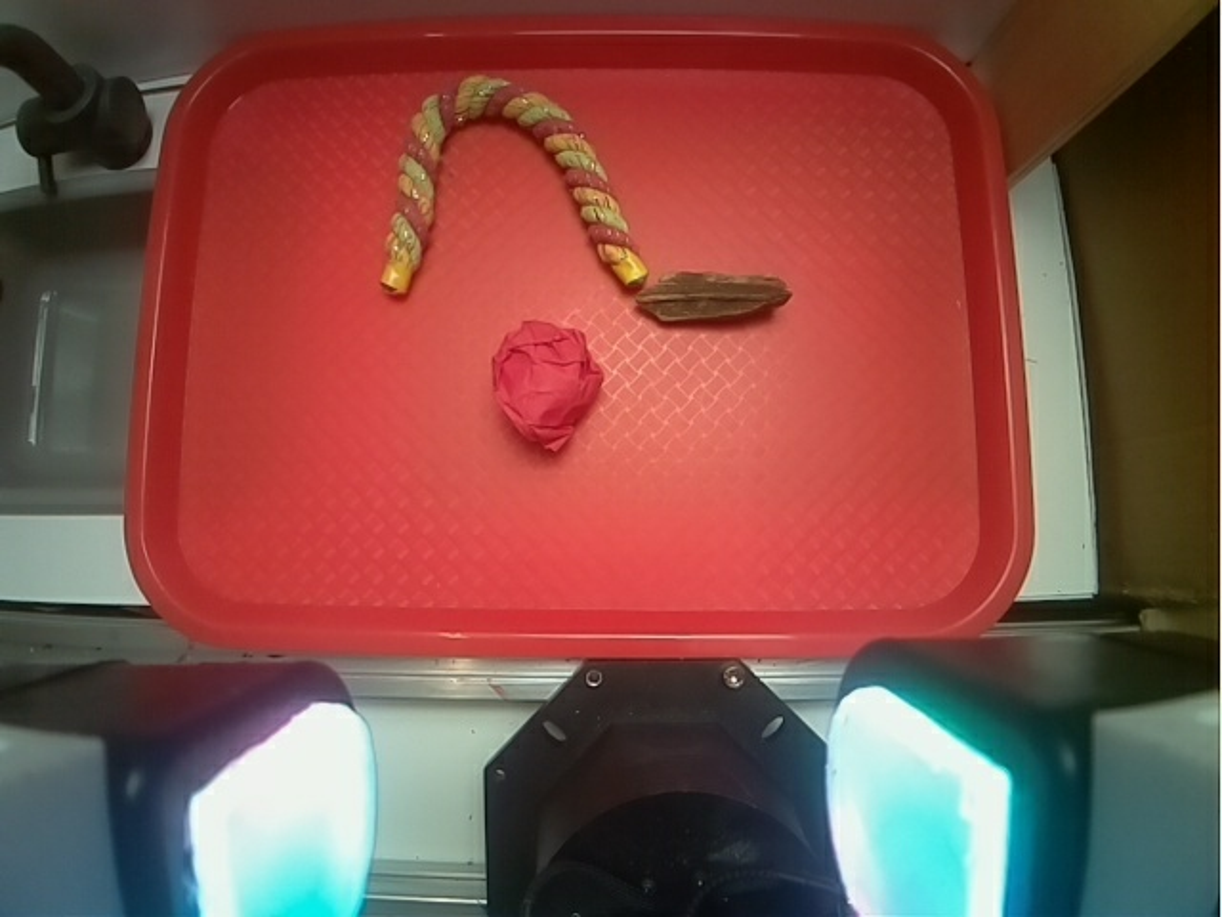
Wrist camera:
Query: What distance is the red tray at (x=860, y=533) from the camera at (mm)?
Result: 290 millimeters
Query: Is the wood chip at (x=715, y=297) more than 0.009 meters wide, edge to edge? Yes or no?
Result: yes
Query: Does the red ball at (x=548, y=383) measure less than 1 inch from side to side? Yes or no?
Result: no
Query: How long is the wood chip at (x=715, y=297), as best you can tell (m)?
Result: 0.072 meters
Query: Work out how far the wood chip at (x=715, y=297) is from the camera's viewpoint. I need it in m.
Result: 0.286 meters
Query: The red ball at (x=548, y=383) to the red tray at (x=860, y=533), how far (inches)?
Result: 6.3 inches
